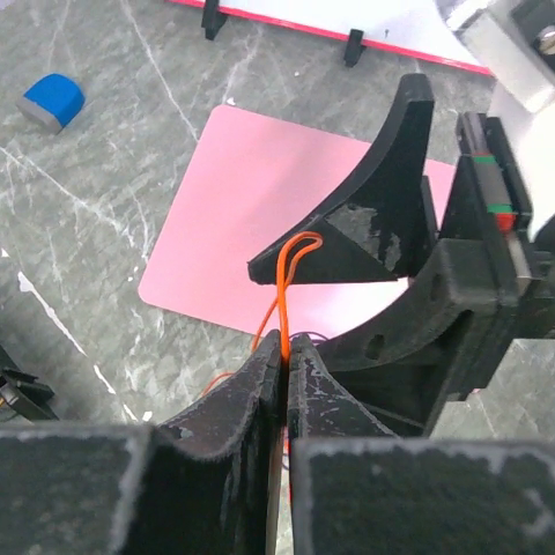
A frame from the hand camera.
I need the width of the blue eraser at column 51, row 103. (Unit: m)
0.055 m, roughly.

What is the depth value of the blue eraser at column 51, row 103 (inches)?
The camera is 18.7 in from the blue eraser at column 51, row 103.

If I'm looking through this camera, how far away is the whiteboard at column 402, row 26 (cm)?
Looks like 48.6 cm.

